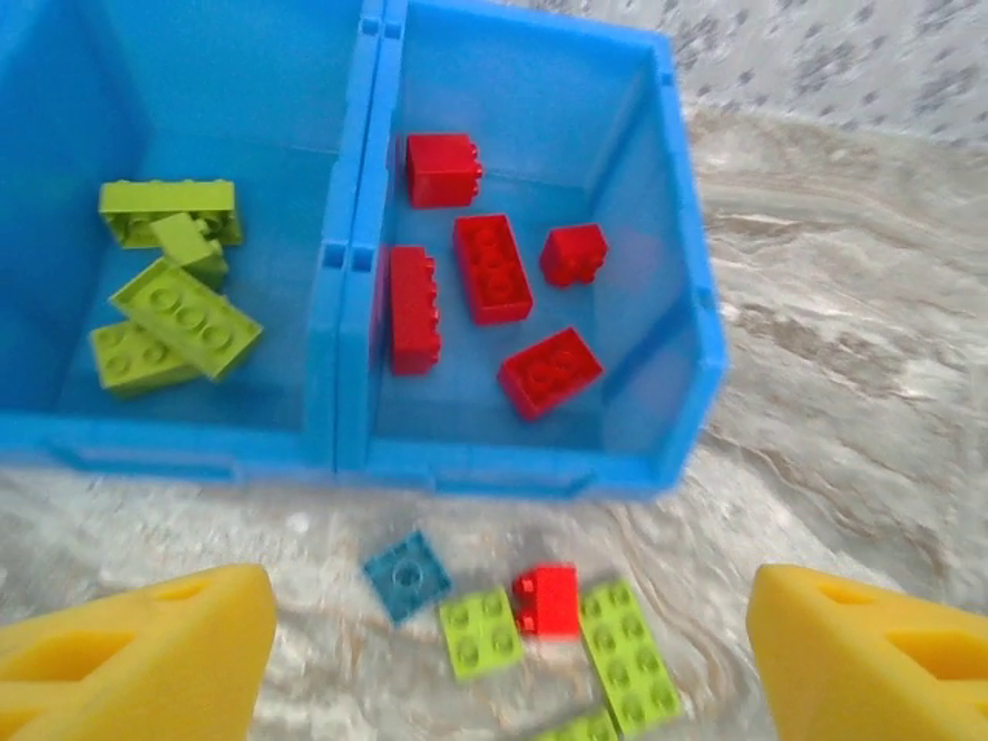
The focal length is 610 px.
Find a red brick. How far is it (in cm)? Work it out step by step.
Location: (545, 599)
Edge pixels: (545, 564), (545, 641)
Size in pixels = 641 − 564 = 77 px
True size ≈ 3.2 cm
Distance = focal length × true size / size in pixels = 610 × 3.2 / 77 = 25.4 cm
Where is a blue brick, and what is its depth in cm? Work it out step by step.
Location: (408, 575)
Edge pixels: (389, 546), (424, 605)
Size in pixels = √((424 − 389)² + (605 − 546)²) = 69 px
True size ≈ 3.0 cm
Distance = focal length × true size / size in pixels = 610 × 3.0 / 69 = 26.5 cm
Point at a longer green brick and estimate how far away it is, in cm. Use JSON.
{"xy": [629, 652], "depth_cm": 28.6}
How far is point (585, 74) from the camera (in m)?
0.338
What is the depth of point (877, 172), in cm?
49.3
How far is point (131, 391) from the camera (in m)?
0.295
